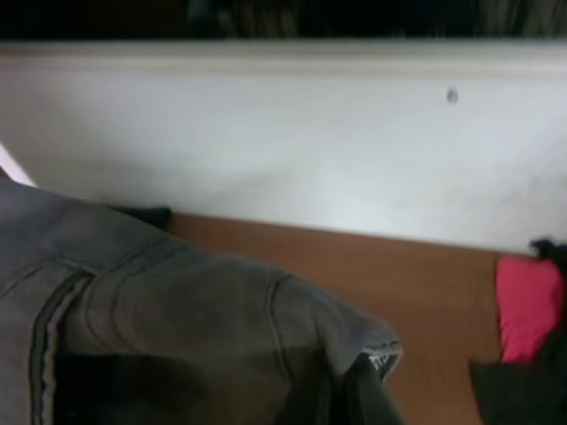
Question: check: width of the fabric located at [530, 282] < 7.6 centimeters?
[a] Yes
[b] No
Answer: b

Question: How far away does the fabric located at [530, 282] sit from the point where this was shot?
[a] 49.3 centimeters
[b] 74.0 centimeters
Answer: b

